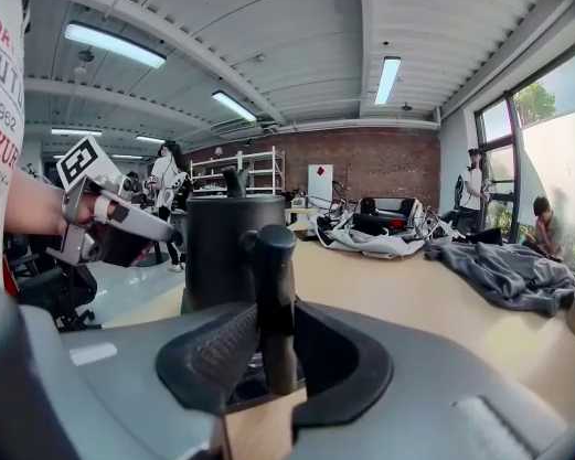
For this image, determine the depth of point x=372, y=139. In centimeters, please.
about 328.1 cm
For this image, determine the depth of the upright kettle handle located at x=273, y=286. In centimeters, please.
about 9.7 cm
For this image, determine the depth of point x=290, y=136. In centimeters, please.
about 388.8 cm
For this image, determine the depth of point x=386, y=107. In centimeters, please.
about 274.5 cm
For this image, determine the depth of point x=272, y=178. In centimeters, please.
about 411.9 cm
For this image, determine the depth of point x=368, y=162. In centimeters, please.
about 342.9 cm
